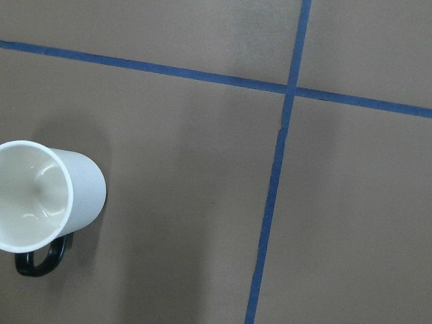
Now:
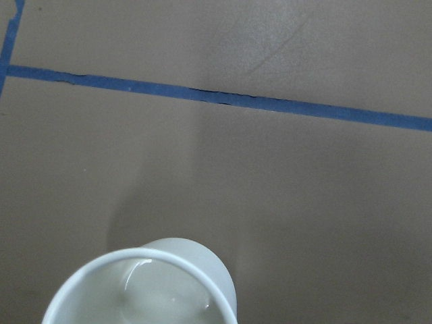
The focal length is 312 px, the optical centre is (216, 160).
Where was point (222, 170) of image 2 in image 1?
[105, 110]
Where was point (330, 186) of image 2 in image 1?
[175, 123]
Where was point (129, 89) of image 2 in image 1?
[43, 52]
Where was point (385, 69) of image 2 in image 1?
[217, 44]
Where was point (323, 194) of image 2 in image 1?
[170, 128]
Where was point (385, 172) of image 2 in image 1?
[211, 114]
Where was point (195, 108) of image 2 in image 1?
[88, 67]
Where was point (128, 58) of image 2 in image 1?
[43, 30]
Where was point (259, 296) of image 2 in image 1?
[125, 192]
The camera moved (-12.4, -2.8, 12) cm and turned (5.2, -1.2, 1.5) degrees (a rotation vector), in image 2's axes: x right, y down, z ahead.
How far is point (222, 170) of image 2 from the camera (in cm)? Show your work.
Match in image 1: (105, 110)
Lens distortion: small
Without the rotation = (105, 110) rotated by (-5.2, 1.2, -1.5) degrees = (112, 142)
Disparity in x = 112 - 222 = -110 px
Pixels from centre = 112 - 216 = -104 px
Depth = (focal length · move right - pixels from centre · move ahead) / disparity = (312 · (-12.4) - (-104) · 12) / (-110) = (-3868.8 - (-1248)) / (-110) = -2620.8 / (-110) = 23.8 cm
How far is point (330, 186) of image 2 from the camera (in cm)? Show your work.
Match in image 1: (175, 123)
Lens distortion: small
Without the rotation = (175, 123) rotated by (-5.2, 1.2, -1.5) degrees = (181, 153)
Disparity in x = 181 - 330 = -149 px
Pixels from centre = 181 - 216 = -35 px
Depth = (focal length · move right - pixels from centre · move ahead) / disparity = (312 · (-12.4) - (-35) · 12) / (-149) = (-3868.8 - (-420)) / (-149) = -3448.8 / (-149) = 23.1 cm
